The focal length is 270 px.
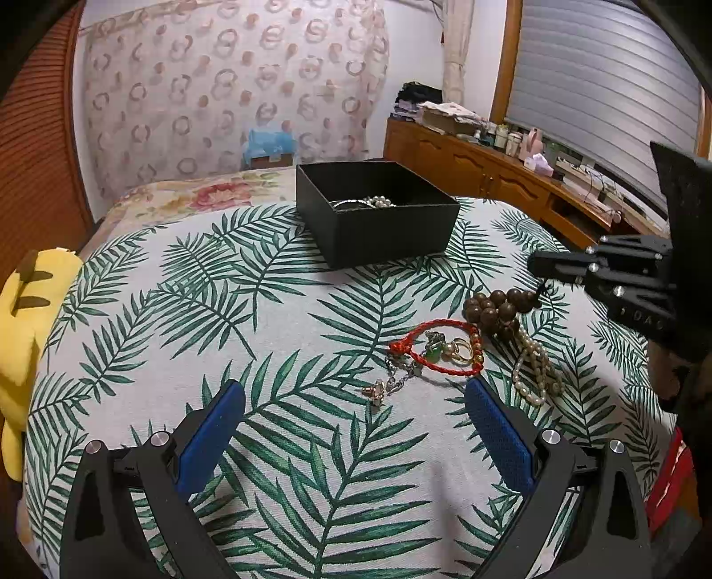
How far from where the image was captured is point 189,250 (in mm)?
234

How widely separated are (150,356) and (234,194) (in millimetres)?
1033

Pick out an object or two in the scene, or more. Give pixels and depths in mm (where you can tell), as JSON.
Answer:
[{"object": "yellow plush toy", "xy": [22, 312]}, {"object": "floral bedspread", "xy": [200, 196], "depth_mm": 968}, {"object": "silver chain", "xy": [392, 383]}, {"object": "red cord bracelet", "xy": [438, 323]}, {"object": "open black box", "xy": [378, 236], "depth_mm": 223}, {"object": "pearl strand", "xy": [534, 370]}]

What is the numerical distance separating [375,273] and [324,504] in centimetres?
18.1

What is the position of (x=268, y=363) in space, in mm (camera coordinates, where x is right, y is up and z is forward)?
(-54, -38, 162)

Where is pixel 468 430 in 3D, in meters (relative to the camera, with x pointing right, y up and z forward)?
(0.067, -0.076, 0.141)

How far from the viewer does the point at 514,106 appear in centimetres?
130.5

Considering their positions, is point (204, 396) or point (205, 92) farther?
point (205, 92)

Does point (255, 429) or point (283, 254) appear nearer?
point (255, 429)

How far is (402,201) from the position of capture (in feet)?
1.037

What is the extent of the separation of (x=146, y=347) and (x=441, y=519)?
216 millimetres

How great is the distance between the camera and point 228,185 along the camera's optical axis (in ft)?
3.468

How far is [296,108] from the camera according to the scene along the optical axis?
1.602 m

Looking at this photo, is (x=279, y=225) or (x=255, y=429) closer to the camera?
(x=255, y=429)

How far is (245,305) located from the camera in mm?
193

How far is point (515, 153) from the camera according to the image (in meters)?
1.309

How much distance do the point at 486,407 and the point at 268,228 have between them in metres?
0.260

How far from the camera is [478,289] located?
237 millimetres
